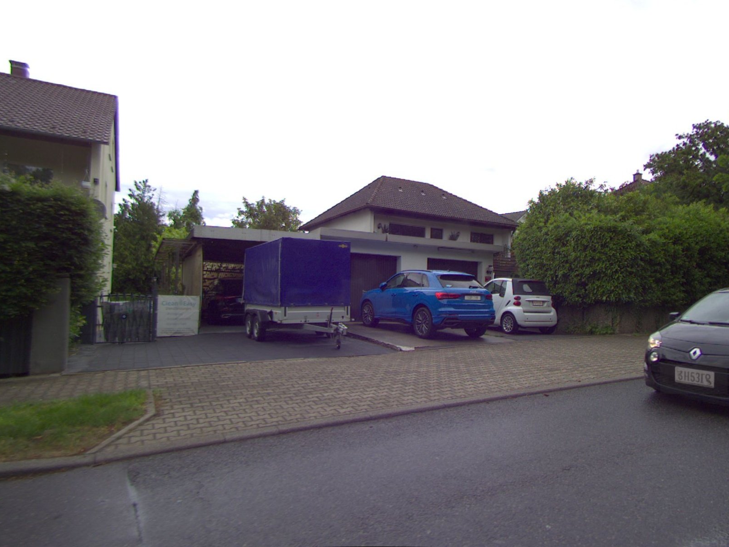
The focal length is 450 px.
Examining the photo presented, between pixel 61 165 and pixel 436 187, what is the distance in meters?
23.1

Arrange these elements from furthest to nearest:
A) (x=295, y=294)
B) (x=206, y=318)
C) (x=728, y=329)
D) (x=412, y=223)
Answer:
(x=412, y=223) > (x=206, y=318) > (x=295, y=294) > (x=728, y=329)

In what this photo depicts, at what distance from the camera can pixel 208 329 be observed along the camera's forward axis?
1180 centimetres

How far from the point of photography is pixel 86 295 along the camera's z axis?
7.40 m

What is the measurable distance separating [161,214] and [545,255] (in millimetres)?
37744

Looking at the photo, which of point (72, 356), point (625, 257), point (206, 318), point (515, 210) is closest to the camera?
point (72, 356)

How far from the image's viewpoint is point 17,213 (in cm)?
620

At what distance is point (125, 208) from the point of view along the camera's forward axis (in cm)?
4065

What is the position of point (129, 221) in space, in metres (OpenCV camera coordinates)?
(-20.89, -4.43, 40.64)

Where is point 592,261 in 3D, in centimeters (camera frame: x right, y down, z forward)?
(635, -31, 1228)

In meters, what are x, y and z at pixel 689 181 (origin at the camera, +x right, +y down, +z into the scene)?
(18.68, -5.08, 25.24)

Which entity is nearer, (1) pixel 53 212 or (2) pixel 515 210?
(1) pixel 53 212

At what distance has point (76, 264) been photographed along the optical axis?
6922mm

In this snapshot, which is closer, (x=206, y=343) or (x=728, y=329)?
(x=728, y=329)

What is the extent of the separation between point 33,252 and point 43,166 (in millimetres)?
12125

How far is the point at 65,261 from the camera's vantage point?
657 centimetres

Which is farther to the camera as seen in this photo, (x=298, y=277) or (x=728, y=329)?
(x=298, y=277)

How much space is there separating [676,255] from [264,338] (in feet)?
38.3

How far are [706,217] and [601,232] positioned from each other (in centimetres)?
463

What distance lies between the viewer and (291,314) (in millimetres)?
9311

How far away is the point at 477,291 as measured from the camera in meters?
10.4

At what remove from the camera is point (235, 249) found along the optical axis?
16.0m

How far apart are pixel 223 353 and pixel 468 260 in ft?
36.1
